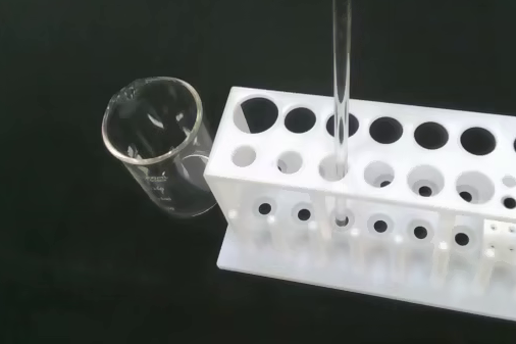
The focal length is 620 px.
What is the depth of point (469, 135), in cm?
39.9
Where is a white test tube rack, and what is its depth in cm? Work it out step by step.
Position in the image: (467, 225)
Opposite edges: (384, 296), (404, 105)
Size in the image = sqrt((404 - 384)**2 + (296 - 105)**2) = 192 px
Actual size ~ 13.1 cm
Distance from the camera = focal length * actual size / size in the image = 620 * 13.1 / 192 = 42.3 cm
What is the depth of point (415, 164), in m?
0.38
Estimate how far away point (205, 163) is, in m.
0.43
